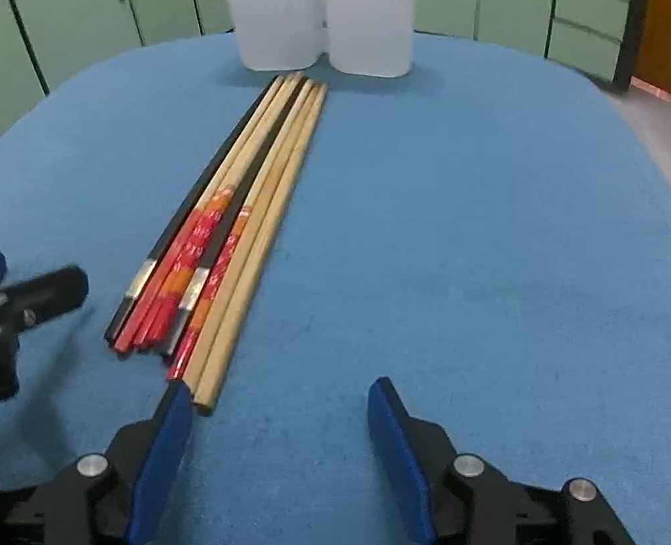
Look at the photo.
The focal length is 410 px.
[request] Please report the distance between the lens and the point at (459,272). A rough figure will do. Tell me briefly.
[reply] The depth of the point at (459,272) is 0.16 m.
[request] farther from camera: the point at (335,483) or the point at (530,359)? Use a full sentence.
[reply] Comparing the point at (530,359) and the point at (335,483), the more distant object is the point at (530,359).
[request] Which sits in front relative to the camera, the point at (276,438) or the point at (389,127)? Use a full sentence.
[reply] Looking at the point at (276,438) and the point at (389,127), the camera sits closer to the point at (276,438).
[request] In this image, is the point at (187,404) over 0.2 m away from the camera?
[reply] No.
